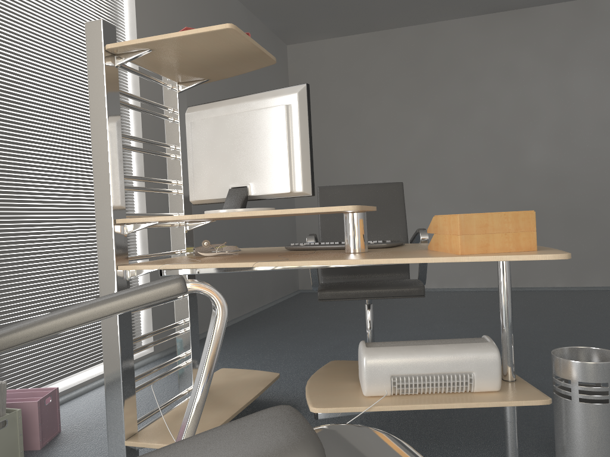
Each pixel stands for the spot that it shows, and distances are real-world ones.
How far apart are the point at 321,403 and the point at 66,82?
229cm

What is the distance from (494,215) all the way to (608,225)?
467 centimetres

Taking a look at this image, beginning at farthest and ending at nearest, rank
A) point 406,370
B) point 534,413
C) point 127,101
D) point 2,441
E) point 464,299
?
point 464,299 > point 127,101 > point 534,413 > point 2,441 > point 406,370

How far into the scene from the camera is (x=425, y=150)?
5.93 metres

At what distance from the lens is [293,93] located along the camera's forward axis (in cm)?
174

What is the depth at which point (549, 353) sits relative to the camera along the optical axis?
311cm

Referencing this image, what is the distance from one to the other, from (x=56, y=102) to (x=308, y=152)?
1761 millimetres

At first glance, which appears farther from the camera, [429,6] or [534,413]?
[429,6]

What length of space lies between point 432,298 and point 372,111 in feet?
7.35

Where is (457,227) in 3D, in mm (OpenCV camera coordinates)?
(435, -3, 1511)

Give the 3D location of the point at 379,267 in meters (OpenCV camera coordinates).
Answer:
(0.40, 0.21, 2.88)

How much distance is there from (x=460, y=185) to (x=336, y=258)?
4.55 meters

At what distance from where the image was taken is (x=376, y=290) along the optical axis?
238cm

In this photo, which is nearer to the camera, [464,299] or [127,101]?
[127,101]

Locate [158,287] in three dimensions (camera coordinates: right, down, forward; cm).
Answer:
(-18, 7, 64)

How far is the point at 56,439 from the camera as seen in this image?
2.18m

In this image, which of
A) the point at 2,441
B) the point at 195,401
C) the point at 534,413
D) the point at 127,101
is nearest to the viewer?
the point at 195,401

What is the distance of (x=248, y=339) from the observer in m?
3.90

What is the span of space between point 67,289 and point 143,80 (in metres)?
1.47

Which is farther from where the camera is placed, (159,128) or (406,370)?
(159,128)

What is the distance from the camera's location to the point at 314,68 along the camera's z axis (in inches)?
247

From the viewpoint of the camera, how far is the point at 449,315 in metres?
4.44

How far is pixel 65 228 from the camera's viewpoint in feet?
9.32
